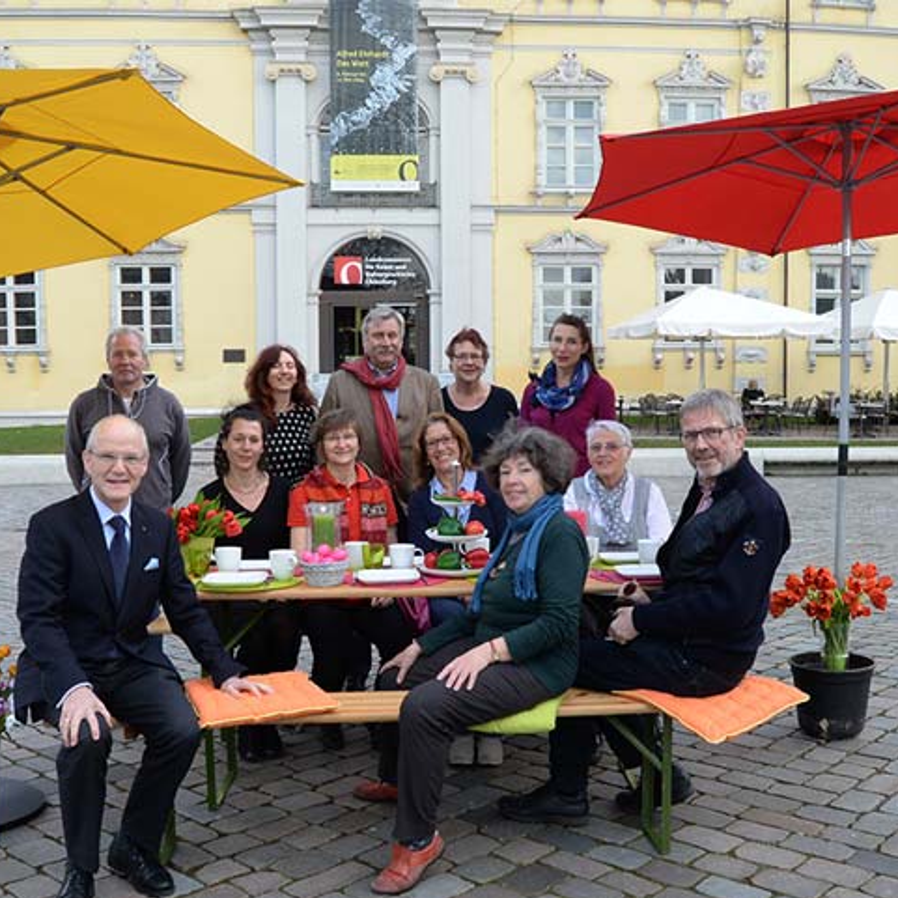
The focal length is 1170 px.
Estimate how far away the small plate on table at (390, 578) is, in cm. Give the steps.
Edge pixels: (353, 578), (420, 575)
Actual size ≈ 27.0 cm
Size in the image = √((420 - 353)² + (578 - 575)²) = 67 px
Distance = focal length × actual size / size in the image = 1170 × 27.0 / 67 = 471.5 cm
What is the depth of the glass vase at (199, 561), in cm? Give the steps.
Edge pixels: (197, 537), (197, 580)
Actual size ≈ 17.1 cm
Size in the image = 580 - 537 = 43 px
Distance = focal length × actual size / size in the image = 1170 × 17.1 / 43 = 465.3 cm
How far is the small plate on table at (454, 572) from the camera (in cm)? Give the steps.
Edge pixels: (419, 570), (481, 571)
Actual size ≈ 25.6 cm
Size in the image = √((481 - 419)² + (571 - 570)²) = 62 px
Distance = focal length × actual size / size in the image = 1170 × 25.6 / 62 = 483.1 cm
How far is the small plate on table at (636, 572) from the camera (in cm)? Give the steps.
Edge pixels: (616, 573), (659, 570)
Actual size ≈ 18.0 cm
Size in the image = √((659 - 616)² + (573 - 570)²) = 43 px
Distance = focal length × actual size / size in the image = 1170 × 18.0 / 43 = 489.8 cm
